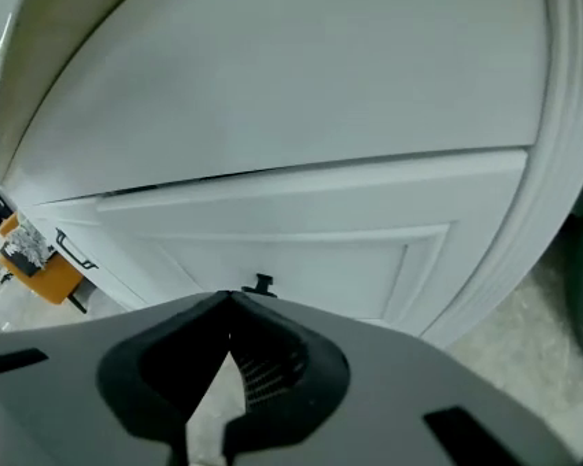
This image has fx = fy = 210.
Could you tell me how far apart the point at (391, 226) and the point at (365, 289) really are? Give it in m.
The distance from the point at (391, 226) to the point at (365, 289) is 0.076 m.
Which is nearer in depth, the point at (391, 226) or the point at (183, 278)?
Of the point at (183, 278) and the point at (391, 226), the one nearer the lens is the point at (391, 226).
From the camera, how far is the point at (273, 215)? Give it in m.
The range from the camera to the point at (273, 215) is 0.105 m.
